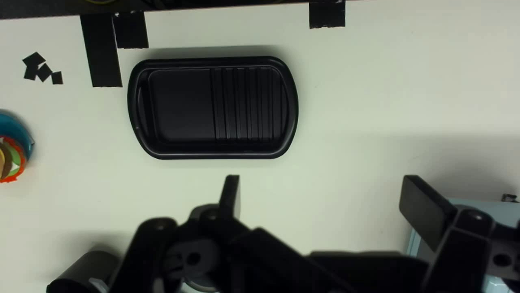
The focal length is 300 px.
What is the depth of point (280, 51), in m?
0.439
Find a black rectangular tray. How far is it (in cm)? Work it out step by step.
Position in the image: (213, 105)
Endpoints: (128, 108), (297, 107)
Apparent size = sqrt((297 - 128)^2 + (108 - 107)^2) = 169 px
Physical size ≈ 25.7 cm
Distance = focal length * physical size / apparent size = 300 * 25.7 / 169 = 45.6 cm
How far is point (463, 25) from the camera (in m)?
0.410
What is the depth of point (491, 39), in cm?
41.2
